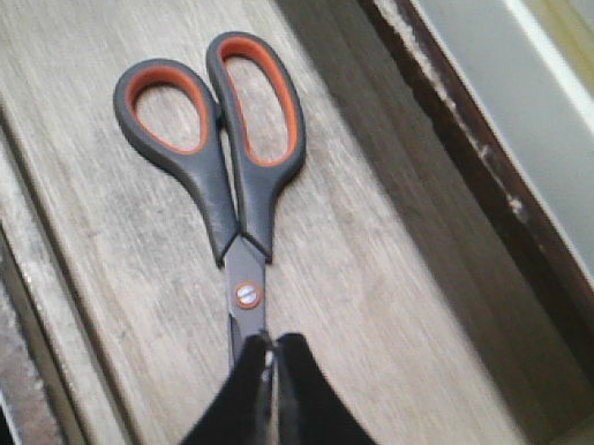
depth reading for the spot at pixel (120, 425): 6.5 inches
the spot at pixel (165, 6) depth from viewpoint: 10.3 inches
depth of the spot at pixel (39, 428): 5.2 inches
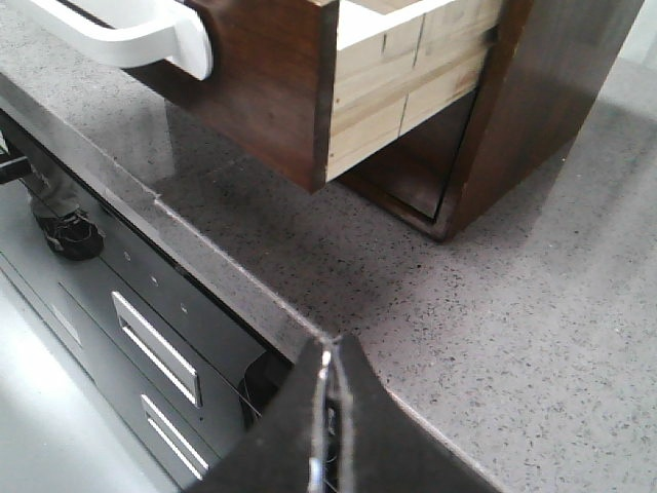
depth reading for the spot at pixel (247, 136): 8.8 inches
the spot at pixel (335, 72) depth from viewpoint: 7.1 inches
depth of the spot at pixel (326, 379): 3.6 inches
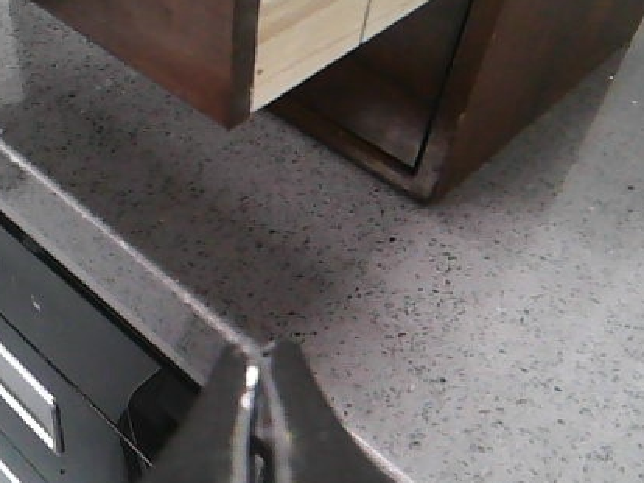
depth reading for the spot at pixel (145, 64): 8.6 inches
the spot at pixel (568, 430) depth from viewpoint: 11.5 inches
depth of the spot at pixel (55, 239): 14.2 inches
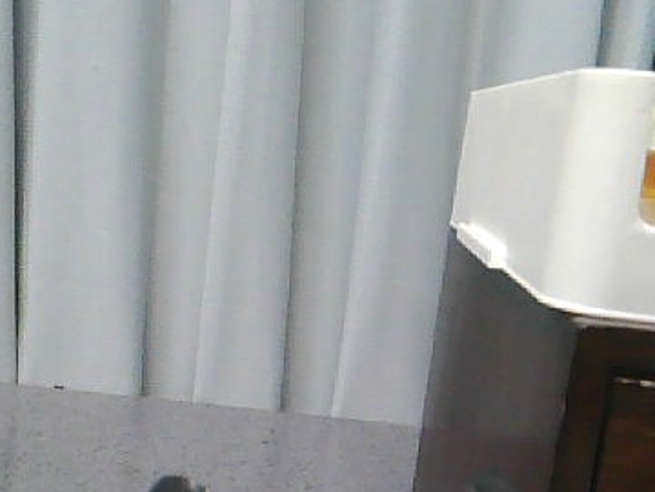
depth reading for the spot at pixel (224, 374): 30.7 inches
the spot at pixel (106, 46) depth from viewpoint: 29.3 inches
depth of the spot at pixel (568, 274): 10.7 inches
